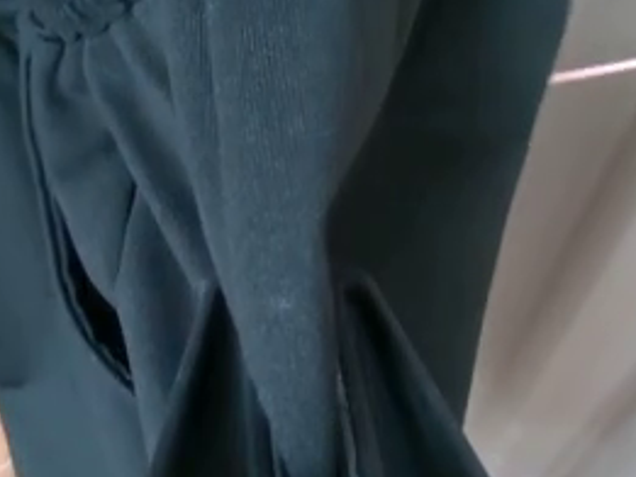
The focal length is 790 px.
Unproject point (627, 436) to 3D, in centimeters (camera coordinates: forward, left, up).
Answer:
(95.6, -36.6, -23.8)

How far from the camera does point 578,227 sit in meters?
0.862

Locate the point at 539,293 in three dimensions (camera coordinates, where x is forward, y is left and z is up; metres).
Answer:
(0.957, -0.259, -0.066)

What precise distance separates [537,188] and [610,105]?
120mm

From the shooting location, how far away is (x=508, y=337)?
103.6 centimetres

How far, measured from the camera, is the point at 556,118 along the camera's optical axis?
0.760 m

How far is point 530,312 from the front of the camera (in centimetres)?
98.2

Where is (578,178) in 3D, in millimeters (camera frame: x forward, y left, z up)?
(818, -256, 58)

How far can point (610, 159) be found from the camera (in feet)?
2.590

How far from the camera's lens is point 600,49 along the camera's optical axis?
0.695 metres

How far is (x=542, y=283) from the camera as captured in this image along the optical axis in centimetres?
94.6

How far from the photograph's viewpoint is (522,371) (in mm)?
1003

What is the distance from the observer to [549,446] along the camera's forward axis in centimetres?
107.7

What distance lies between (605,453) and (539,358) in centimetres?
16.2

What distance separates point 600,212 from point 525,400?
299 millimetres
